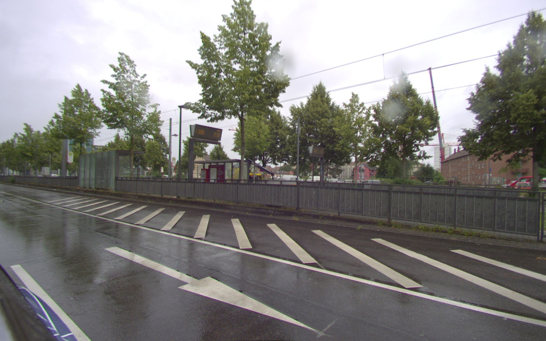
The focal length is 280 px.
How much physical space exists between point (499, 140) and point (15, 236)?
3314cm

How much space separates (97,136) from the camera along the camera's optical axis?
25.1 m

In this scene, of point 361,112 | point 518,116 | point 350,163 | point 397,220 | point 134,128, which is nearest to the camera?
point 397,220

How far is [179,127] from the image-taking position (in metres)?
13.9

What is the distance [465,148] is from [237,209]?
24.3m

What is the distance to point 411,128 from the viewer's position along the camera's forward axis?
2840cm

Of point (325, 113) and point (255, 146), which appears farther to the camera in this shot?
point (325, 113)

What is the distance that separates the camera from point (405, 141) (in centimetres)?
2959

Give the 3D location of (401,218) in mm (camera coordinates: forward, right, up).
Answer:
(7071, 3298, -1190)

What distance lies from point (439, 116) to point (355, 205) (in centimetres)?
2603

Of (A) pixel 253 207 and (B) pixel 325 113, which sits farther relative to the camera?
(B) pixel 325 113

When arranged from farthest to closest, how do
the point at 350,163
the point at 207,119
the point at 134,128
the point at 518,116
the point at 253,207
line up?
the point at 350,163 > the point at 518,116 > the point at 134,128 > the point at 207,119 > the point at 253,207

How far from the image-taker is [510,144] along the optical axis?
23547 millimetres

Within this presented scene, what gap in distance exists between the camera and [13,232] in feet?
25.0

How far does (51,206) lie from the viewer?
46.3 feet

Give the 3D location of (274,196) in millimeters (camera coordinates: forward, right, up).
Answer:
(9789, 199, -909)

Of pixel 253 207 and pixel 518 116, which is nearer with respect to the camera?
pixel 253 207

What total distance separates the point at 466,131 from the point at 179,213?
26458 mm

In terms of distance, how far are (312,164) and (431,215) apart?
29766mm

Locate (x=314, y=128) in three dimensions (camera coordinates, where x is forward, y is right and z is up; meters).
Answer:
(33.13, 5.36, 4.61)

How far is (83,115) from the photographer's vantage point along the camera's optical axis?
2287cm

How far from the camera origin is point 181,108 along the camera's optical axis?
554 inches

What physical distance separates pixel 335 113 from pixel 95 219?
97.3 feet
